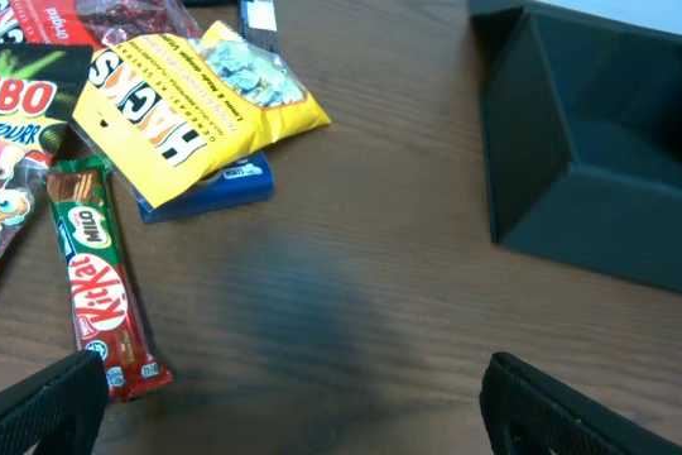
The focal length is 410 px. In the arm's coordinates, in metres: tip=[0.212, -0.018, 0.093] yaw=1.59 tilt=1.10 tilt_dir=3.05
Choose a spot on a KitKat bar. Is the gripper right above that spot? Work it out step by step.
KitKat bar: at (106, 321)
Going straight down, the gripper lands at: (237, 445)
Offset right in the image ~ -0.062 m
Offset up in the image ~ 0.043 m
Image right, in the arm's axes = (cos(yaw), sin(yaw)) = (cos(1.59), sin(1.59)) = (-0.019, 1.000)
Image up, in the arm's axes = (-sin(yaw), cos(yaw)) = (-1.000, -0.019)
Move = offset right * image right + offset up * image up = -0.062 * (-0.019, 1.000) + 0.043 * (-1.000, -0.019) = (-0.042, -0.063) m
Goal = tip + move = (0.212, -0.018) + (-0.042, -0.063) = (0.170, -0.081) m
Distance to move = sqrt((-0.042)**2 + (-0.063)**2) = 0.076 m
Lined up (within 0.02 m)? 0.076 >= 0.02, so no
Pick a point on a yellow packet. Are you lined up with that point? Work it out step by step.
Yellow packet: at (188, 103)
Going straight down, the gripper lands at: (237, 445)
Offset right in the image ~ -0.044 m
Offset up in the image ~ 0.153 m
Image right, in the arm's axes = (cos(yaw), sin(yaw)) = (cos(1.59), sin(1.59)) = (-0.019, 1.000)
Image up, in the arm's axes = (-sin(yaw), cos(yaw)) = (-1.000, -0.019)
Move = offset right * image right + offset up * image up = -0.044 * (-0.019, 1.000) + 0.153 * (-1.000, -0.019) = (-0.152, -0.047) m
Goal = tip + move = (0.212, -0.018) + (-0.152, -0.047) = (0.060, -0.065) m
Distance to move = sqrt((-0.152)**2 + (-0.047)**2) = 0.159 m
Lined up (within 0.02 m)? 0.159 >= 0.02, so no
